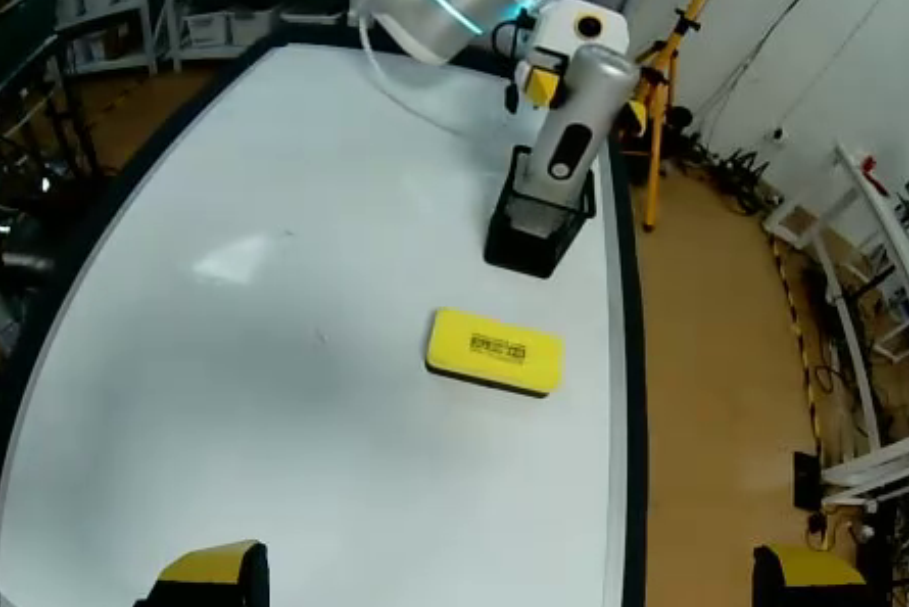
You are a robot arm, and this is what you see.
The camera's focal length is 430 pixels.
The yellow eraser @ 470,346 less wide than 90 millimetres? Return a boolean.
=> True
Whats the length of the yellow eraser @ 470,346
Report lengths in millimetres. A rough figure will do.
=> 109
